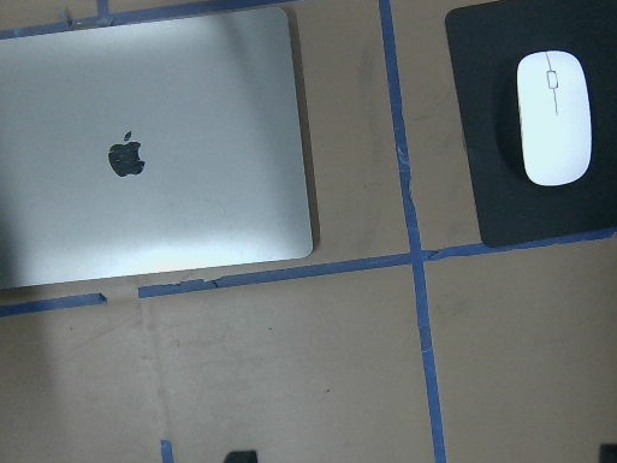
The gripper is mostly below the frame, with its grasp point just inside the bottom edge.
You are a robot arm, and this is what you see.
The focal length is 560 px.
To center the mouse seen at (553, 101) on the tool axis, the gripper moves 0.128 m to the right and 0.153 m up.
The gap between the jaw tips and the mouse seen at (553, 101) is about 0.378 m.
